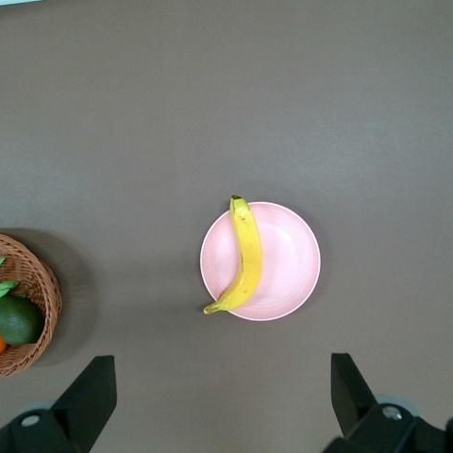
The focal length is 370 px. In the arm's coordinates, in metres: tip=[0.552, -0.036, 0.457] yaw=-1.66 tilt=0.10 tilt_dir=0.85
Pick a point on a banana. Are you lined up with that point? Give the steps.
Banana: at (243, 285)
Going straight down, the gripper lands at: (259, 248)
Offset right in the picture ≈ -0.025 m
Offset up in the picture ≈ -0.059 m
Picture right, in the arm's axes = (cos(yaw), sin(yaw)) = (cos(-1.66), sin(-1.66)) = (-0.089, -0.996)
Picture up, in the arm's axes = (-sin(yaw), cos(yaw)) = (0.996, -0.089)
Move = offset right × picture right + offset up × picture up = -0.025 × (-0.089, -0.996) + (-0.059) × (0.996, -0.089) = (-0.057, 0.030) m
Target = tip + move = (0.552, -0.036) + (-0.057, 0.030) = (0.495, -0.006) m
Length of the move = √((-0.057)² + 0.030²) = 0.064 m
Lined up (within 0.02 m)? 0.064 ≥ 0.02, so no
